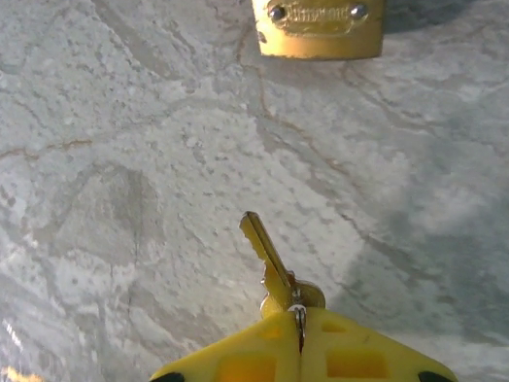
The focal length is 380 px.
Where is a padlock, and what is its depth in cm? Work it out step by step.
Pixel: (318, 3)
Opposite edges: (254, 7), (384, 7)
Size in the image = 384 − 254 = 130 px
Physical size ≈ 2.8 cm
Depth = focal length × physical size ÷ size in the image = 380 × 2.8 ÷ 130 = 8.2 cm
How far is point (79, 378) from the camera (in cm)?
10.9
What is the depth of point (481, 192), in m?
0.092
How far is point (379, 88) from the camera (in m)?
0.096
